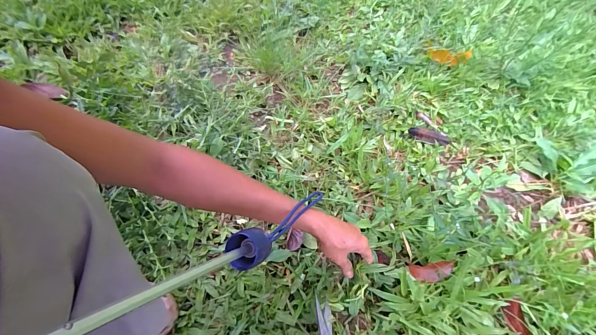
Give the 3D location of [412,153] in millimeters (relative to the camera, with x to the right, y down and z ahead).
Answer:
(264, -32, 648)

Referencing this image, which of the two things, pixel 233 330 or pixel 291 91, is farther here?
pixel 291 91

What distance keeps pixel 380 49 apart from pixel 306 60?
20.5cm

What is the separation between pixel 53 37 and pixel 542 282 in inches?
48.91

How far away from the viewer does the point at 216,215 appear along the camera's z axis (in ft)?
1.851

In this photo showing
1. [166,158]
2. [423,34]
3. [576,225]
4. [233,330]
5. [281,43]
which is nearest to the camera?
[166,158]

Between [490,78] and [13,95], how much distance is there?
2.778ft

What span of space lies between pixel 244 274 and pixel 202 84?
18.10 inches

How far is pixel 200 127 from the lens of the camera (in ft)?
2.161

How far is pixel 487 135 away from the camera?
0.648 meters

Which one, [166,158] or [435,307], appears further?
[435,307]

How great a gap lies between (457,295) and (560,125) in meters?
0.459

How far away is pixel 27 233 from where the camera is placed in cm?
15.3

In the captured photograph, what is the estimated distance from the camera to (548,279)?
0.494 metres

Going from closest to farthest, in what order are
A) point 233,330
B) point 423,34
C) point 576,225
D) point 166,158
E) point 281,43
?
point 166,158 < point 233,330 < point 576,225 < point 423,34 < point 281,43

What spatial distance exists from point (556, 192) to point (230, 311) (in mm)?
676

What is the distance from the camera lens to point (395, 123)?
686 mm

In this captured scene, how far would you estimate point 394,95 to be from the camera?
725mm

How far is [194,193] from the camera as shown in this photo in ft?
1.149

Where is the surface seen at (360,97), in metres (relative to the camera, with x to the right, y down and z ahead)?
(0.164, -0.182, 0.734)

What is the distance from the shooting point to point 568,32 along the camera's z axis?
691 millimetres

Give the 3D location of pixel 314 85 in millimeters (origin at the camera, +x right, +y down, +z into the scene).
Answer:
(44, -224, 769)
